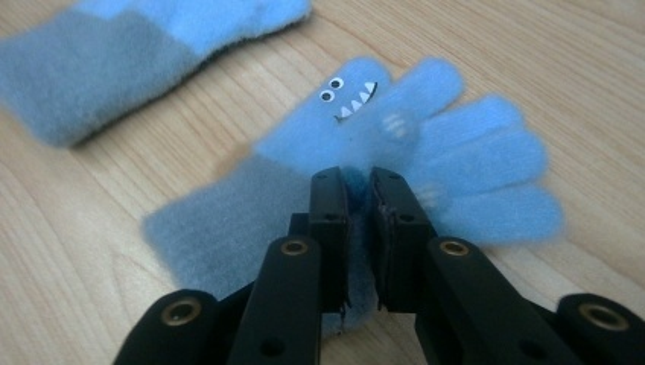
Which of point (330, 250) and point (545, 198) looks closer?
point (330, 250)

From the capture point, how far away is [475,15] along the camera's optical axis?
0.487ft

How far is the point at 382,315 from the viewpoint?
93mm

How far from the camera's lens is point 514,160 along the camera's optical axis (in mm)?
100

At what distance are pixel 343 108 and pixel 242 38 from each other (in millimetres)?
58

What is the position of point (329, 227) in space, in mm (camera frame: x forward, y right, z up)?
(73, 2, -10)

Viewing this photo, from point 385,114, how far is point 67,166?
11.8 cm

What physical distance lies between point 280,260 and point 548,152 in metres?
0.112

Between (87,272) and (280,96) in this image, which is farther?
(280,96)

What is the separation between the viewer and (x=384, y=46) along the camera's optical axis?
14.3cm

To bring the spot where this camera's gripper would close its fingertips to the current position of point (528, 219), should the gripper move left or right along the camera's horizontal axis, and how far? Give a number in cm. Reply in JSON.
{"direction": "right", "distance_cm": 5.3}

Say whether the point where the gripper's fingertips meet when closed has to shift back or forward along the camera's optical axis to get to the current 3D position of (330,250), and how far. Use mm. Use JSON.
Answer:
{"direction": "back", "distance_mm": 38}

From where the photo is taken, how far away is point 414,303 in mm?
76

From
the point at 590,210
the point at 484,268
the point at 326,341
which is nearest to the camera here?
the point at 484,268

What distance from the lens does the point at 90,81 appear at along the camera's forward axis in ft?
0.387

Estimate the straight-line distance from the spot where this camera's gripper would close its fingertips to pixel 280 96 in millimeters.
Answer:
53

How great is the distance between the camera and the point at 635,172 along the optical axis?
0.119m

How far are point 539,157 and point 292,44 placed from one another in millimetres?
107

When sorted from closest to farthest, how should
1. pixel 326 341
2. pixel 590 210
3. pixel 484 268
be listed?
pixel 484 268
pixel 326 341
pixel 590 210

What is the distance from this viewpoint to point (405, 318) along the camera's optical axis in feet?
0.329

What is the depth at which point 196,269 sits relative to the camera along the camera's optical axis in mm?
91

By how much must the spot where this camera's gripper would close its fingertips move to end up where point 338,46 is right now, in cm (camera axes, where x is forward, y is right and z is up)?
(3.0, -0.2, 6.5)

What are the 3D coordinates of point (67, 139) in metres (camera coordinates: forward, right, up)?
(0.116, -0.090, 0.015)

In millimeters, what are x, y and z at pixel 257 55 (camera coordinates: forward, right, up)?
(141, -27, 54)

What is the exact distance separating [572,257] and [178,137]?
5.72 inches

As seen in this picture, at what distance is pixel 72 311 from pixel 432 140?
0.126 meters
